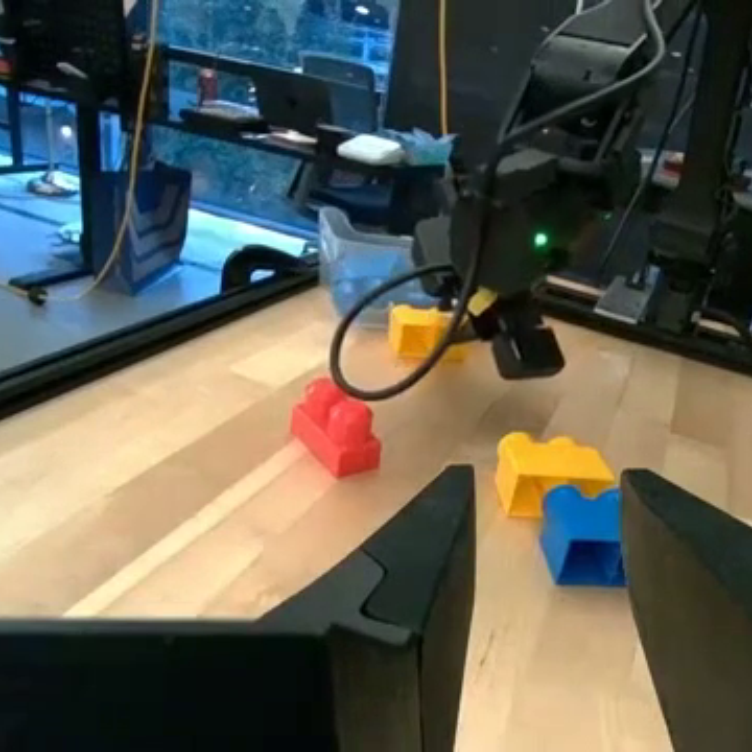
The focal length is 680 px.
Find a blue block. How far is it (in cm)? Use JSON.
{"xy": [581, 521], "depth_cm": 36.7}
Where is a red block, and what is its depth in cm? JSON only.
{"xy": [331, 418], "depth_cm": 41.9}
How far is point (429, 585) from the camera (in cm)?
6.7
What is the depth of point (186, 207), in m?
3.02
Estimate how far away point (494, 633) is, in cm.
32.5
